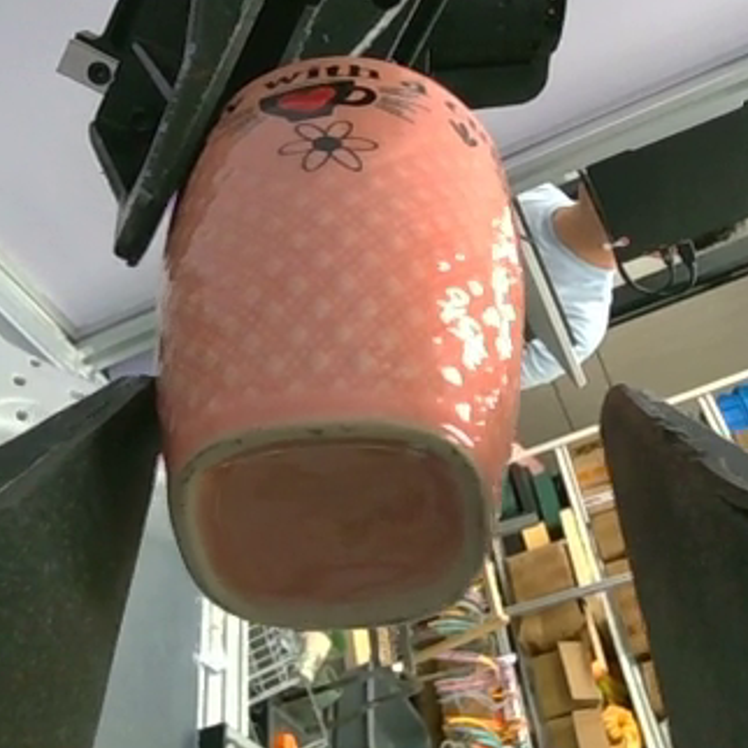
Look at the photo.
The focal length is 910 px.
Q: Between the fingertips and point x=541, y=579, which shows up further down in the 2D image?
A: point x=541, y=579
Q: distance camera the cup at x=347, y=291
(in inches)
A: 5.0
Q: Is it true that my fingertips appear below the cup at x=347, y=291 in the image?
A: yes
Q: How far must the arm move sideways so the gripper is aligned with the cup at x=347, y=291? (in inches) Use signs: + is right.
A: -0.2
